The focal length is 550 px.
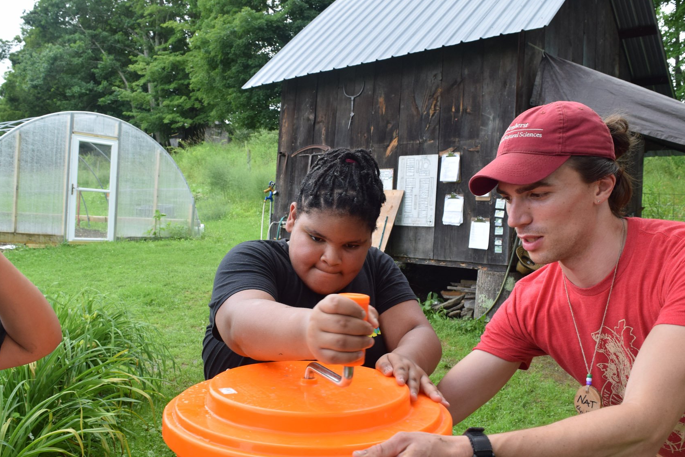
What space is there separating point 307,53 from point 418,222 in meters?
3.23

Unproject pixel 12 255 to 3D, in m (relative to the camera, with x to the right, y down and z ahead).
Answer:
(-6.08, 0.50, 10.00)

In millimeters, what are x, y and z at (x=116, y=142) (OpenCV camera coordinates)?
(-5214, -1984, 12587)

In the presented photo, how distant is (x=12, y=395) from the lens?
294 centimetres

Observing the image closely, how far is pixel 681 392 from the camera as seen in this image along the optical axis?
137cm

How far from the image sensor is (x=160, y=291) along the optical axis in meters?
7.75

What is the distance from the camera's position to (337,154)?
1850 mm

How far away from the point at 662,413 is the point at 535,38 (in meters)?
5.95

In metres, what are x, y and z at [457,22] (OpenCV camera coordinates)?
(1.40, -2.51, 6.77)

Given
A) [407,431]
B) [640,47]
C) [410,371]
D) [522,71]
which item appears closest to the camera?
[407,431]

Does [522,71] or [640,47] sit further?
[640,47]

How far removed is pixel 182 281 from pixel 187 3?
23.0 m

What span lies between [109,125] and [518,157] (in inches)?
492

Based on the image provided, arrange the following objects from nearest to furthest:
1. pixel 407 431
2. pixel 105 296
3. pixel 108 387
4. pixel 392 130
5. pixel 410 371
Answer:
1. pixel 407 431
2. pixel 410 371
3. pixel 108 387
4. pixel 105 296
5. pixel 392 130

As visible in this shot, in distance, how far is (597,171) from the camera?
170cm

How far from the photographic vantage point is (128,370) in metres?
4.04

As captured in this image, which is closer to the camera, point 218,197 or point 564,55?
point 564,55

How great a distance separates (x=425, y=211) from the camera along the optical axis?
23.0 ft

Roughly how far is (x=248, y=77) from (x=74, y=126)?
20.3ft

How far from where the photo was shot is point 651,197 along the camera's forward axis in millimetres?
10801

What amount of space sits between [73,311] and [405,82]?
4.95 m

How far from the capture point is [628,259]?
171 centimetres

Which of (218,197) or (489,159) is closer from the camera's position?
(489,159)
